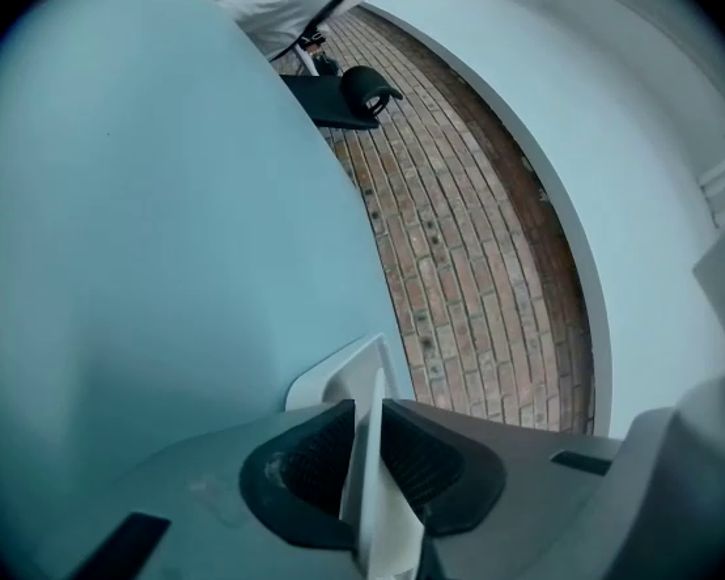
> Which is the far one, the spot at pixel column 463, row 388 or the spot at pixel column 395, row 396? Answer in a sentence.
The spot at pixel column 463, row 388 is farther.
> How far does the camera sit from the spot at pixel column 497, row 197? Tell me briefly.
Roughly 61.7 centimeters from the viewpoint.
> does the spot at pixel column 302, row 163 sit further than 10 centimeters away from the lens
Yes
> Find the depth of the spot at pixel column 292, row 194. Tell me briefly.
Looks like 21.5 centimeters.
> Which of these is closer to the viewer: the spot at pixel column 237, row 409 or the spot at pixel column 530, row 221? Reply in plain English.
The spot at pixel column 237, row 409, by the look of it.
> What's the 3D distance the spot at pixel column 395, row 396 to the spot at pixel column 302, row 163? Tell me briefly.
39.2 centimeters or so.
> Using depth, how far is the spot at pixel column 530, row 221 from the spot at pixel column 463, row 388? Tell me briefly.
~64.4 centimeters
